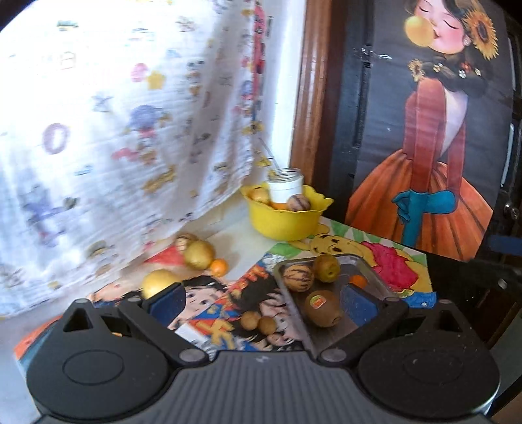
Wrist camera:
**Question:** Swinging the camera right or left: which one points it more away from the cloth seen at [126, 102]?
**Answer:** Right.

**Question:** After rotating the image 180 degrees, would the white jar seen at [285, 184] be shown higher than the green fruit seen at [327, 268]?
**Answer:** No.

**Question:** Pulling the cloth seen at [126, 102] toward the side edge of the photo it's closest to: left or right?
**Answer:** Left.

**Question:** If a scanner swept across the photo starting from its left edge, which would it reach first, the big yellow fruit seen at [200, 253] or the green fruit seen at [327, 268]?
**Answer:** The big yellow fruit.

